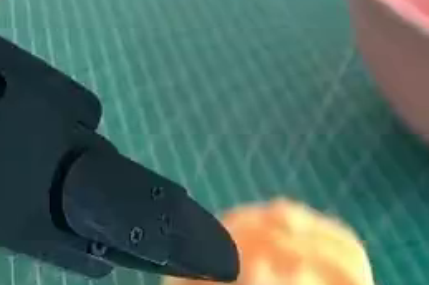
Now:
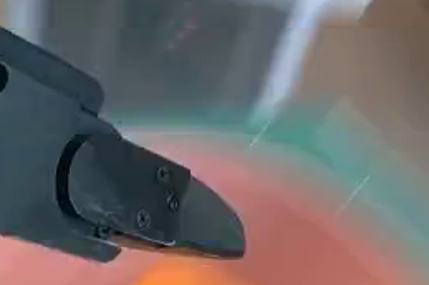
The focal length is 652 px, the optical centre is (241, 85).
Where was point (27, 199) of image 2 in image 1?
on the gripper
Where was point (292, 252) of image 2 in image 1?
out of view
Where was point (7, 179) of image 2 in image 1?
on the gripper
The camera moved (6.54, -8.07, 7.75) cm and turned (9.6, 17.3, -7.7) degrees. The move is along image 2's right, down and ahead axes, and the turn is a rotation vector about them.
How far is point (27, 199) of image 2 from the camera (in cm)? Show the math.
Match in image 1: it moves with the camera, so can't triangulate
Depth ~ 9.1 cm
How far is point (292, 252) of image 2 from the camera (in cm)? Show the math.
Match in image 1: out of view, so can't triangulate
Depth ~ 30.4 cm
